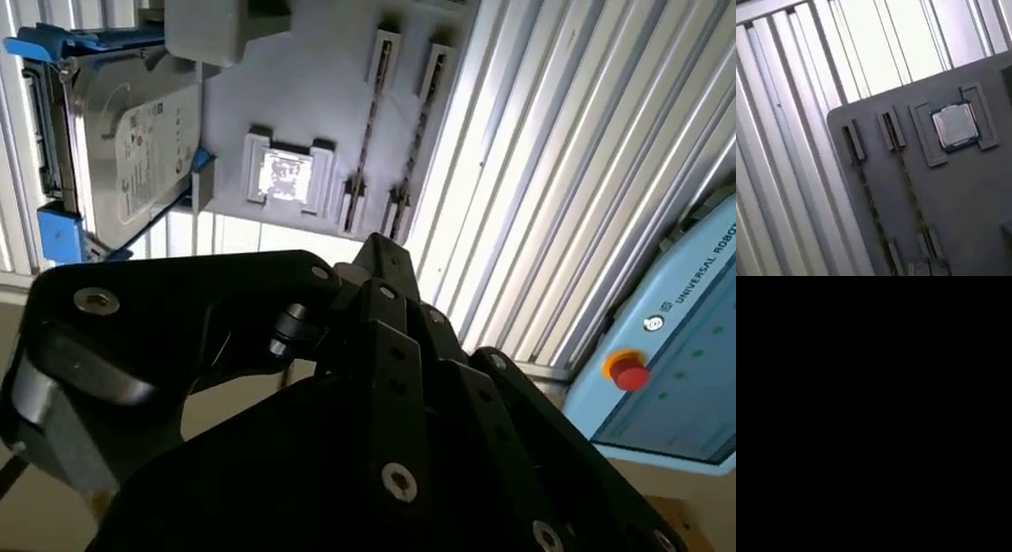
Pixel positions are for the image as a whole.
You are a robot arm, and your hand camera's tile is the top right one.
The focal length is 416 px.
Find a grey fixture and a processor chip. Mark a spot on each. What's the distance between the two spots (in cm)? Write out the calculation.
Grey fixture: pixel (982, 201), depth ≈ 36.4 cm
Processor chip: pixel (955, 125), depth ≈ 35.1 cm
Gap across the image ≈ 7.1 cm
Depth gap = 36.4 - 35.1 = 1.3 cm
Straight-line distance = sqrt(gap across the image^2 + depth gap^2) = sqrt(7.1^2 + 1.3^2) = 7.2 cm
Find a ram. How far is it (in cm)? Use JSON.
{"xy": [870, 200], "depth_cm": 36.2}
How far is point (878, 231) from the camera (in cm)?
36.3
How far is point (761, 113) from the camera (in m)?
0.37
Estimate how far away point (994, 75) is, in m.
0.36
